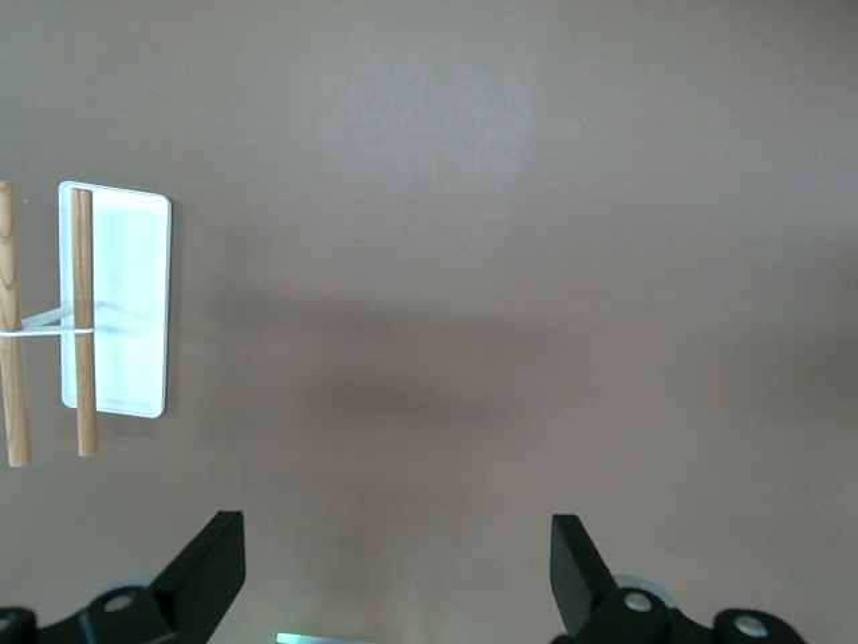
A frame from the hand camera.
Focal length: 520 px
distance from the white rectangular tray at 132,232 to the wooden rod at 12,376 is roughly 7 inches
